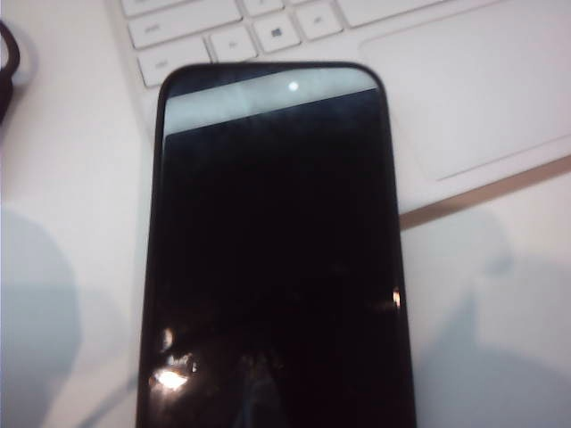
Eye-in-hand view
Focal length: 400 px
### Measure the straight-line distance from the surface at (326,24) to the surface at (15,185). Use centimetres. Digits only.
14.2

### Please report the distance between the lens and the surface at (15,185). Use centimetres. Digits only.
15.8

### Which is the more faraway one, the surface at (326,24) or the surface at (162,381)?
surface at (326,24)

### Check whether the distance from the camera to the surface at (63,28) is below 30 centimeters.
Yes

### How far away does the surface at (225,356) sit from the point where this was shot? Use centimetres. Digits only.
12.0

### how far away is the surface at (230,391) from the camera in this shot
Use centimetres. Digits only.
11.8

